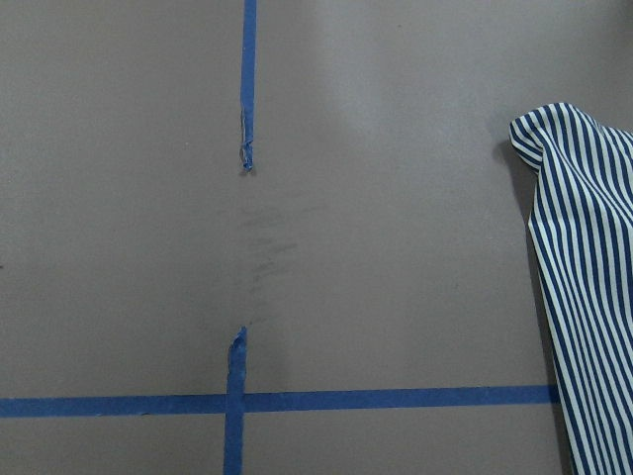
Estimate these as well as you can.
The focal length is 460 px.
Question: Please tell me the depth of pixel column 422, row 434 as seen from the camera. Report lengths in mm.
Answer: about 254 mm

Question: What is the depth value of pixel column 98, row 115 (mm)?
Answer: about 324 mm

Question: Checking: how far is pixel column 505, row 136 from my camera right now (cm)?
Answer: about 33.7 cm

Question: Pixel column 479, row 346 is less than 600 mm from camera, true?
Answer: yes

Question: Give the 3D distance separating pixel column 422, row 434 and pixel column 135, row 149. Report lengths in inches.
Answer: about 10.1 in

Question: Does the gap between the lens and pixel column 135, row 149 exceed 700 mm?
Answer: no

